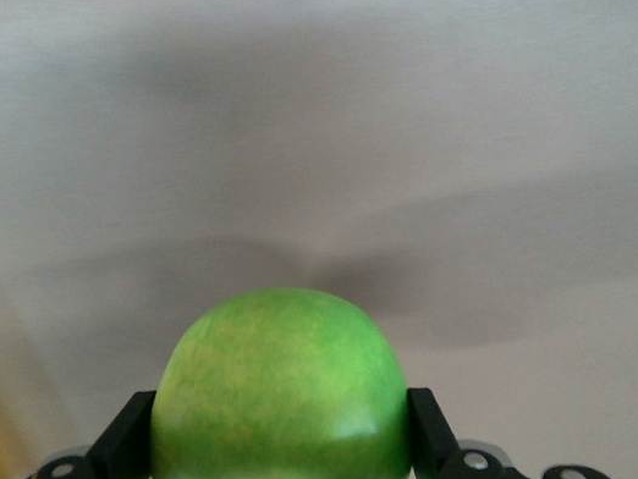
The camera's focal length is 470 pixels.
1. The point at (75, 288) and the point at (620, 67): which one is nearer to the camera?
point at (620, 67)
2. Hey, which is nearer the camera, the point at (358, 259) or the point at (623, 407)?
point at (358, 259)
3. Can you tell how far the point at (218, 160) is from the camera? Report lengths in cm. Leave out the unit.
20.5
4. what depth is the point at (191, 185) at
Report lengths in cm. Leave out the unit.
21.1
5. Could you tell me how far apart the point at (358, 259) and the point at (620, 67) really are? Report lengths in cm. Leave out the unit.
13.1
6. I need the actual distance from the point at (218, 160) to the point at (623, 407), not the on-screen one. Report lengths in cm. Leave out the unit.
25.1
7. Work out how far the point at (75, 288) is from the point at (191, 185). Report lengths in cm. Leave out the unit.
8.9
